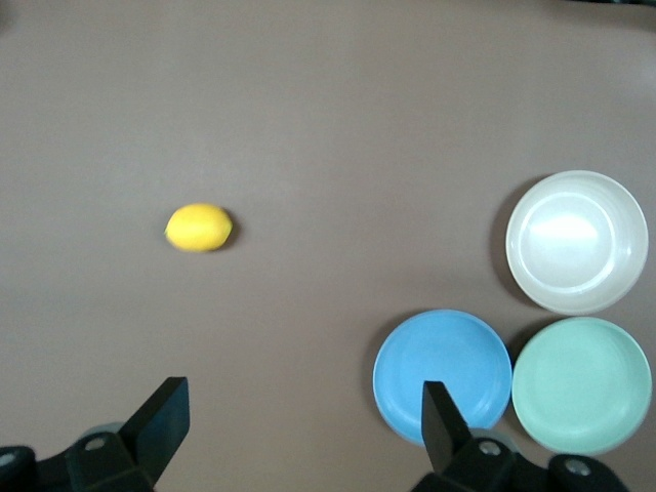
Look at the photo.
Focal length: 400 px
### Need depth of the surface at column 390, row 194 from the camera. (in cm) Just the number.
56.9

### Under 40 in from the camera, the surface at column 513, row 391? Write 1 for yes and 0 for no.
1

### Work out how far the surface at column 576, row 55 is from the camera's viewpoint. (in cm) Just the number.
55.8

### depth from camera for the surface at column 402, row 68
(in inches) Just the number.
22.1

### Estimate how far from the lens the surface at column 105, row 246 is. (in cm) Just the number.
57.5

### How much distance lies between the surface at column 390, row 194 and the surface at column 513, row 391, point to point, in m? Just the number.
0.331

